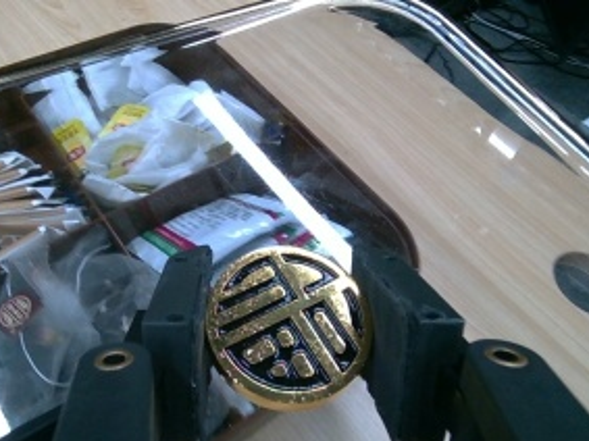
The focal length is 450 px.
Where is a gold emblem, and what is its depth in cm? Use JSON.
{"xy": [288, 321], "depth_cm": 9.1}
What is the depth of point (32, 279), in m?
0.209
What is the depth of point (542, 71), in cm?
150.3
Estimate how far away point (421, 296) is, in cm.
8.0
